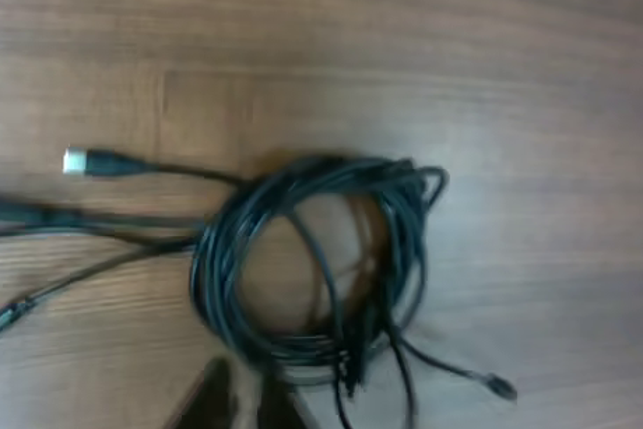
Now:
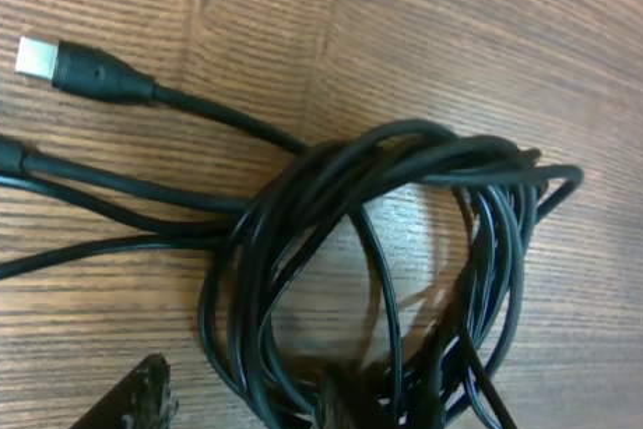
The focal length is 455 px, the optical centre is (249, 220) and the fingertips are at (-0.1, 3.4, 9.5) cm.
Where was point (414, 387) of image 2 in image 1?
[356, 332]
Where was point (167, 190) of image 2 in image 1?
[159, 221]
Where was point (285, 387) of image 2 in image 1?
[251, 334]
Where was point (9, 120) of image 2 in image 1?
[63, 196]
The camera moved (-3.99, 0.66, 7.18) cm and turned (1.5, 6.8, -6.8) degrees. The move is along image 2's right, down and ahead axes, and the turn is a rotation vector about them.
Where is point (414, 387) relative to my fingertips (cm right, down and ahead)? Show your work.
Same point in image 1: (356, 332)
Lens distortion: small
Corrected for the turn = (356, 332) rotated by (-1.5, -6.8, 6.8) degrees = (287, 351)
Parallax in x = 287 - 414 = -127 px
Pixels from centre = 287 - 249 = 38 px
Depth = (focal length × move right - pixels from centre × move ahead) / parallax = (455 × (-3.99) - 38 × 7.18) / (-127) = (-1815.45 - 272.84) / (-127) = -2088.29 / (-127) = 16.4 cm
Right of the camera = (x - centre x) × depth / focal length = (414 - 249) × 16.4 / 455 = 5.9 cm
Down from the camera = (y - centre y) × depth / focal length = (387 - 220) × 16.4 / 455 = 6.0 cm
From the fingertips = (right, down, depth) - fingertips = (5.9, 6.0, 16.4) - (-0.1, 3.4, 9.5) = (6.0, 2.6, 6.9) cm
Between the fingers? no
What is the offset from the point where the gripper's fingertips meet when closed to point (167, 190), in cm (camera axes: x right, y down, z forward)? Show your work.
Same point in image 1: (159, 221)
Lens distortion: small
Corrected for the turn = (159, 221) rotated by (-1.5, -6.8, 6.8) degrees = (101, 219)
Parallax in x = 101 - 167 = -66 px
Pixels from centre = 101 - 249 = -148 px
Depth = (focal length × move right - pixels from centre × move ahead) / parallax = (455 × (-3.99) - (-148) × 7.18) / (-66) = (-1815.45 - (-1062.64)) / (-66) = -752.81 / (-66) = 11.4 cm
Right of the camera = (x - centre x) × depth / focal length = (167 - 249) × 11.4 / 455 = -2.1 cm
Down from the camera = (y - centre y) × depth / focal length = (190 - 220) × 11.4 / 455 = -0.8 cm
From the fingertips = (right, down, depth) - fingertips = (-2.1, -0.8, 11.4) - (-0.1, 3.4, 9.5) = (-2.0, -4.2, 1.9) cm
Between the fingers? no
